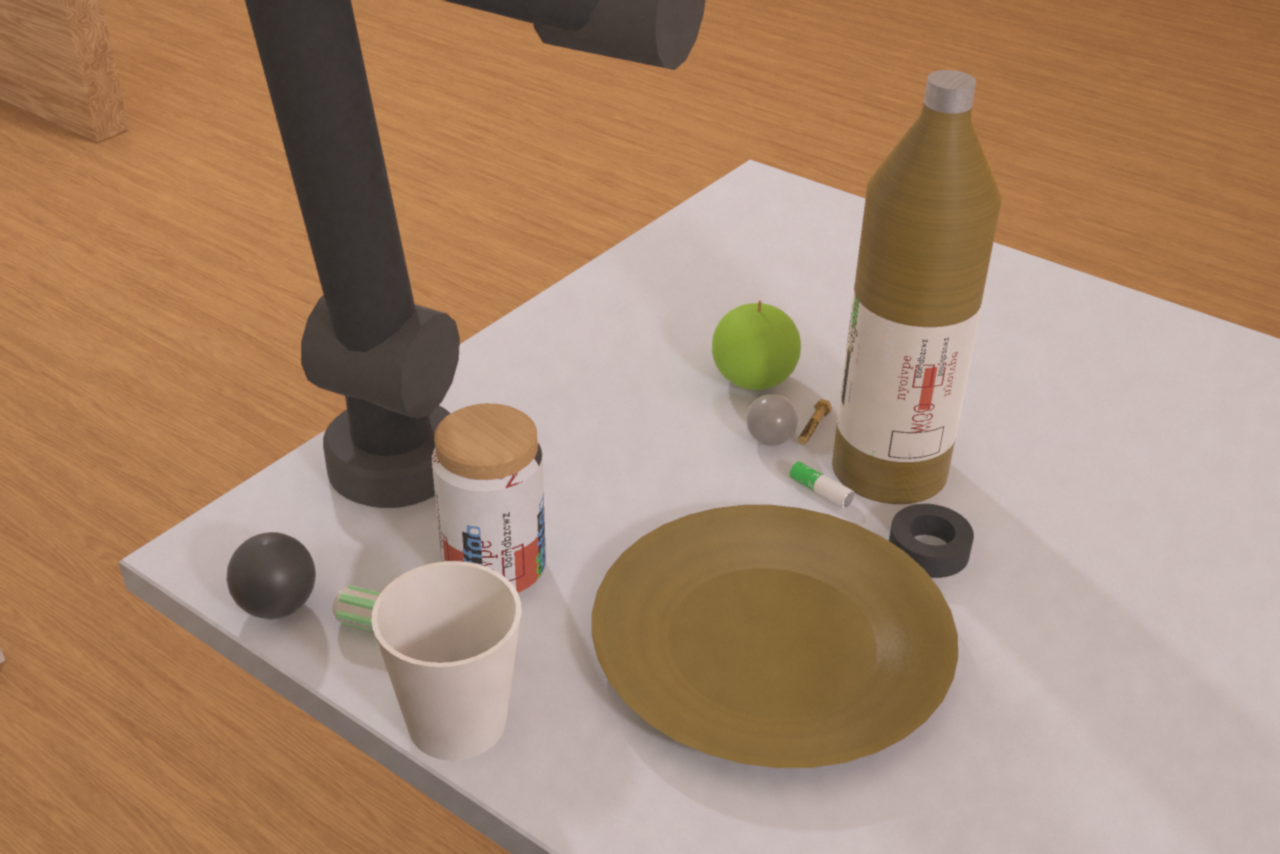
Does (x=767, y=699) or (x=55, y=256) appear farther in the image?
(x=55, y=256)

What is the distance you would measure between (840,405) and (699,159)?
204.6 cm

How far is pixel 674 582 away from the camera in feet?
3.09

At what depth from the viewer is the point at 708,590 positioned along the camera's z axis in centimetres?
94.2

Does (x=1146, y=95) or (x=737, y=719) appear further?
(x=1146, y=95)

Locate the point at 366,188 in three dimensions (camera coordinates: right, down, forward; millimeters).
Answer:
(-169, -147, 861)

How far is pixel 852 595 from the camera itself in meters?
0.94

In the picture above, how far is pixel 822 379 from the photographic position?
45.28 inches

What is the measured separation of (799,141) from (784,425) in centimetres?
212.3

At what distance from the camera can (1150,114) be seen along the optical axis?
3211 mm

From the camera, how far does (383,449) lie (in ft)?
3.28

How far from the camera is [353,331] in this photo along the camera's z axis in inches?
36.77

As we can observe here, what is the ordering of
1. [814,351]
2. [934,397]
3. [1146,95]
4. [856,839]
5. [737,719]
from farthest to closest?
1. [1146,95]
2. [814,351]
3. [934,397]
4. [737,719]
5. [856,839]

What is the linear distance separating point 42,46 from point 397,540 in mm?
2413

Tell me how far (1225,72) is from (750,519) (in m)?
2.94

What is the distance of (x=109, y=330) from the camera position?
95.39 inches

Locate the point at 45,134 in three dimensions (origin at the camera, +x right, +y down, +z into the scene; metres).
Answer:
(-1.295, -0.637, 3.033)
